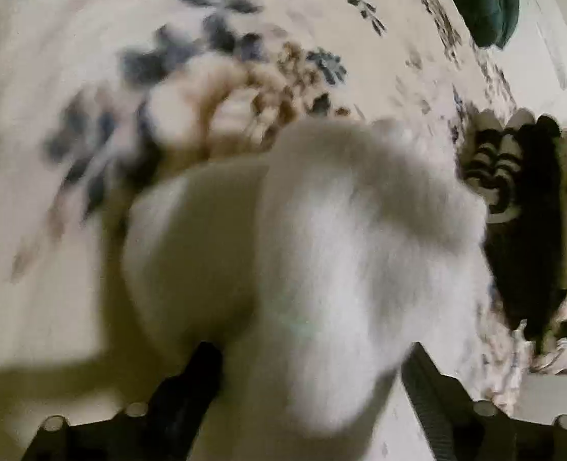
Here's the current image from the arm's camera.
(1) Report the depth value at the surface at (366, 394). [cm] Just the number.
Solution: 8.8
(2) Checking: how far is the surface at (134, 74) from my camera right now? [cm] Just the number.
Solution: 11.6
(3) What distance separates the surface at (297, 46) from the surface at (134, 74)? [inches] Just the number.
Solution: 4.4
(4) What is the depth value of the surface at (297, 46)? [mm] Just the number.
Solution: 181
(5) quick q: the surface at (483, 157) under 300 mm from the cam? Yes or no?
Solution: no
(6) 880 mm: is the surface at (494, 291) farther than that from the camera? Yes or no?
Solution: no
